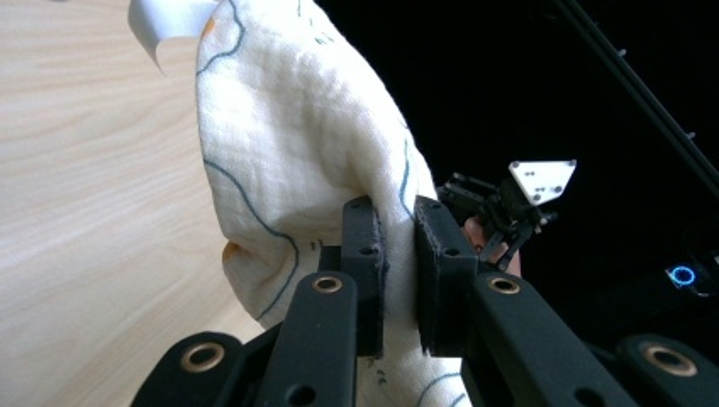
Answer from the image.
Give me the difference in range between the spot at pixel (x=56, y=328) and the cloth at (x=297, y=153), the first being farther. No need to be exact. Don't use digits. Eighty-eight millimetres.
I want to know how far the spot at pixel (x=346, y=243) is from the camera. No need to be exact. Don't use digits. Eighty-four millimetres.
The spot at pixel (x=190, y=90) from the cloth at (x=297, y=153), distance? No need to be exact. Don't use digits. Three hundred twenty-two millimetres.
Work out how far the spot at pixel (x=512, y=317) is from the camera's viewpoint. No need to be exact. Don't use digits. Sixty-three millimetres.
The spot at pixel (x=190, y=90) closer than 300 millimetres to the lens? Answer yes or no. No.
